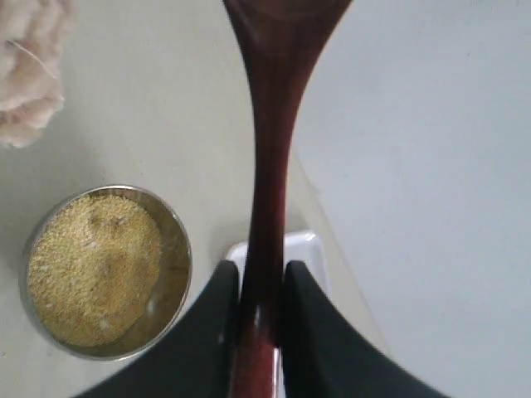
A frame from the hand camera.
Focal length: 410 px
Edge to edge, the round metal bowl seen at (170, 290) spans 13.6 centimetres.
